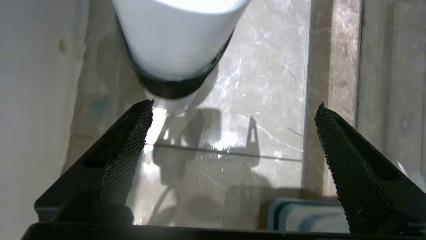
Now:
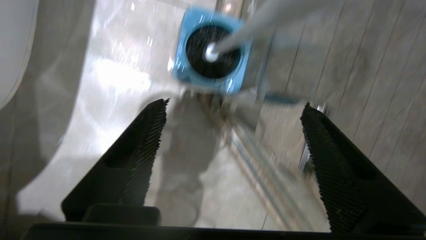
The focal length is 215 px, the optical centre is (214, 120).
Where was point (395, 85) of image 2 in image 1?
out of view
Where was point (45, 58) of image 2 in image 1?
out of view
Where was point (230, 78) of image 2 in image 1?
out of view
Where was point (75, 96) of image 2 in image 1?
out of view
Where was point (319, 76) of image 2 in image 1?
out of view
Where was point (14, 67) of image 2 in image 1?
out of view
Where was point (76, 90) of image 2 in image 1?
out of view
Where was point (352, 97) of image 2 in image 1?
out of view
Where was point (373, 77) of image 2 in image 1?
out of view
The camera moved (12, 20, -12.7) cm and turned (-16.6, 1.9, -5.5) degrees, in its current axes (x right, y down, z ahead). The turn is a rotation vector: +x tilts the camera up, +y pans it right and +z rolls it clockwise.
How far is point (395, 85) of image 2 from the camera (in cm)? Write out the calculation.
Match in image 1: out of view, so can't triangulate
Depth by eye ≈ 57.5 cm
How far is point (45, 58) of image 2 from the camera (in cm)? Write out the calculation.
Match in image 1: out of view, so can't triangulate
Depth by eye ≈ 38.8 cm
